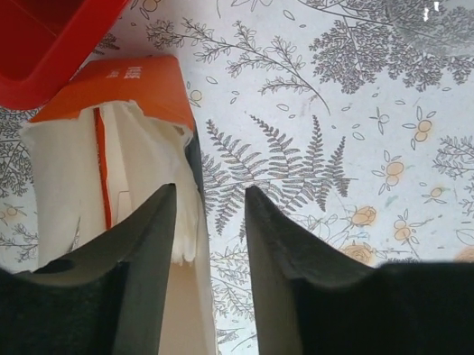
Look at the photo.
range to the red tray at column 11, row 30 from gripper tips = 13.9 centimetres.
